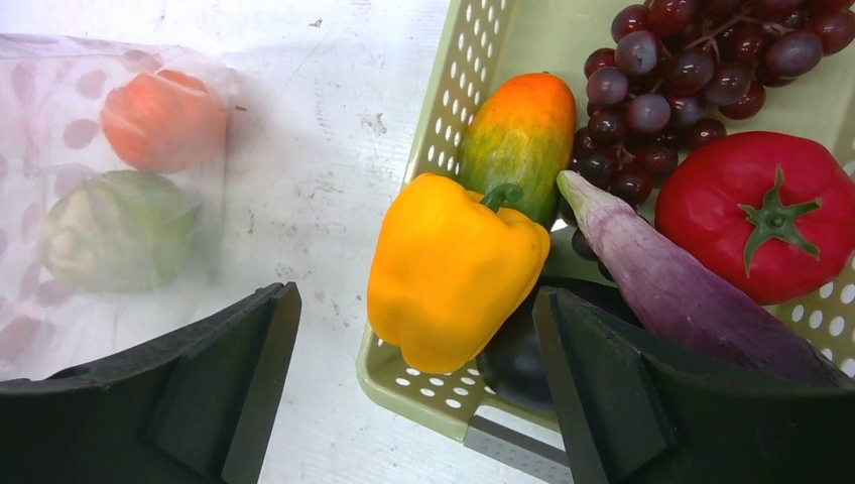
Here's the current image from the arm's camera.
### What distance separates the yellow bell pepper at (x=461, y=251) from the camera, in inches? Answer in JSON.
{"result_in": 6.6}

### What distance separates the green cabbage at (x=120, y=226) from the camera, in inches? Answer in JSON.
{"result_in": 11.4}

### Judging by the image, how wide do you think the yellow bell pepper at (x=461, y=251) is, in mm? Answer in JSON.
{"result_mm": 90}

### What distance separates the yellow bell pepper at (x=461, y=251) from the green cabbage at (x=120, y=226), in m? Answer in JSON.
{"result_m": 0.248}

